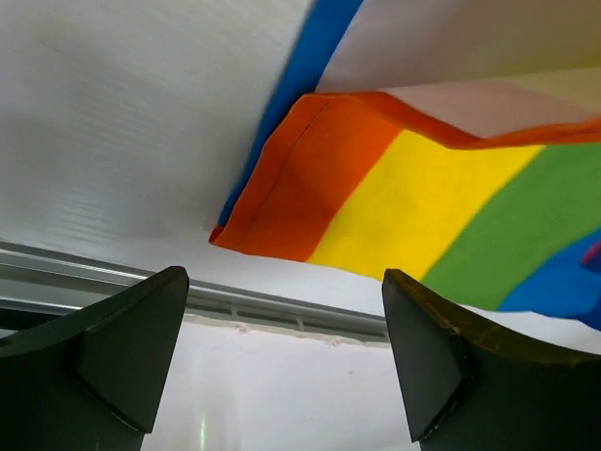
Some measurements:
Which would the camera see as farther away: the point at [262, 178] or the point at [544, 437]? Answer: the point at [262, 178]
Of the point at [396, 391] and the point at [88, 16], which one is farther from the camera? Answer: The point at [396, 391] lies farther out.
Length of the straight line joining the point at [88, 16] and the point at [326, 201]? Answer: It comes to 104 millimetres.
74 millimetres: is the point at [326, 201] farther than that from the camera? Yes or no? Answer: yes
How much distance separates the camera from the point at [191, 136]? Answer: Roughly 128 millimetres from the viewpoint.
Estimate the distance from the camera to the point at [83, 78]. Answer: I'd estimate 107 millimetres.
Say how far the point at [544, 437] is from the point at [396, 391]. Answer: Close to 391 millimetres.
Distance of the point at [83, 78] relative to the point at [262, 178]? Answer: My estimate is 66 millimetres.
